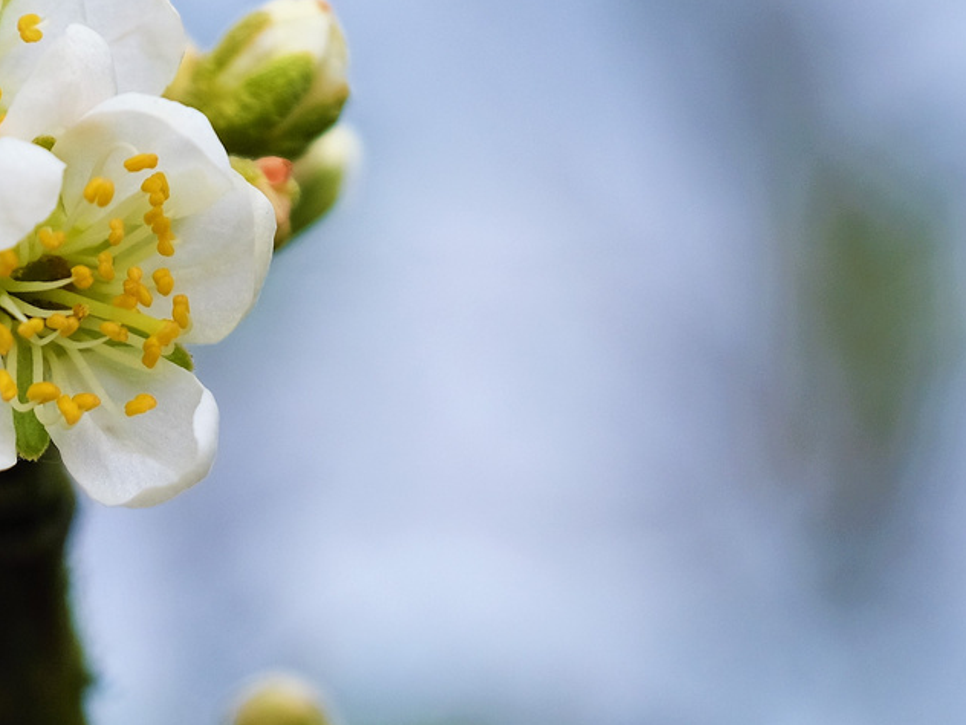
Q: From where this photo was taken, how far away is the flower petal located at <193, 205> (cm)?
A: 13.0 centimeters
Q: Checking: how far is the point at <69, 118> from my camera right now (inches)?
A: 5.0 inches
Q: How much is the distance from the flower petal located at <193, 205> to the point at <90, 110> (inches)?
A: 0.3 inches
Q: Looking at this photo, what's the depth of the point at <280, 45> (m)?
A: 0.135 meters
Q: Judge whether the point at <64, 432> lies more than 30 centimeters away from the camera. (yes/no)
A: no
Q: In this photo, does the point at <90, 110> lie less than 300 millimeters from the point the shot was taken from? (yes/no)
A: yes
